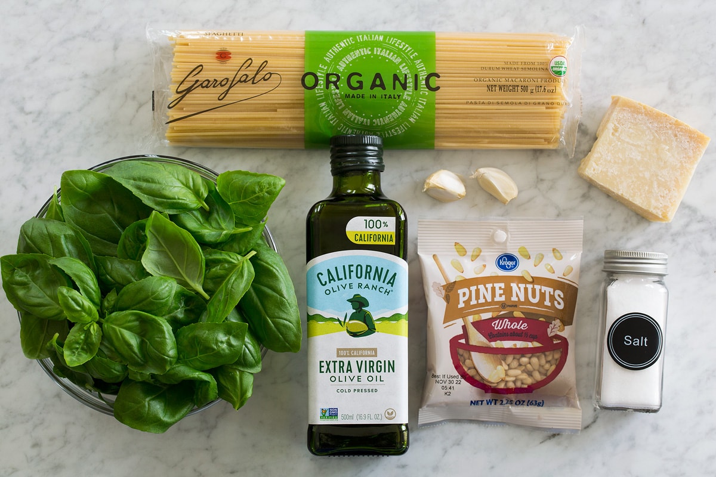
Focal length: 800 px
How far does the camera sit from pixel (117, 20)? A rough figure will do.
~55 cm

Straight-line distance, the salt shaker jar located at (631, 330) to the glass bowl located at (48, 365)? A rough figure will do.
~37 cm

Compute the depth of the bag of pine nuts located at (500, 322) in camera coordinates. A rough figure will do.
~53 cm

